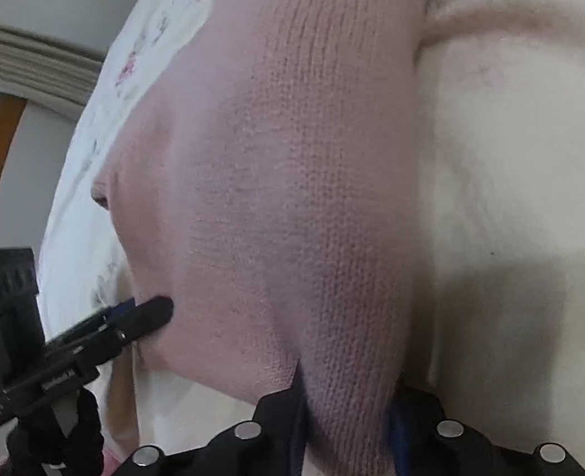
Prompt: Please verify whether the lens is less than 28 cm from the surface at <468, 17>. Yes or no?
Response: yes

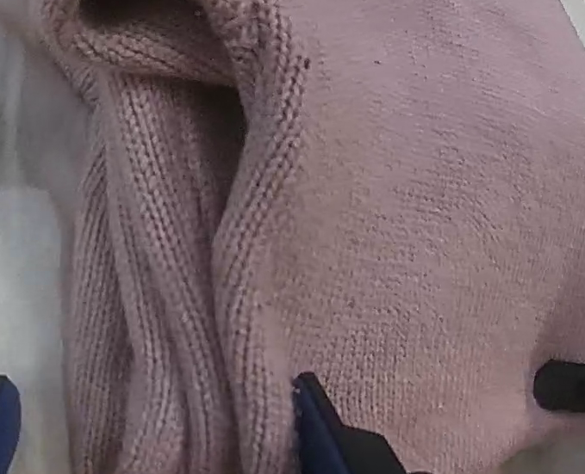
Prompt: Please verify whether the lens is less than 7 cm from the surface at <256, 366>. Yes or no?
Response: no

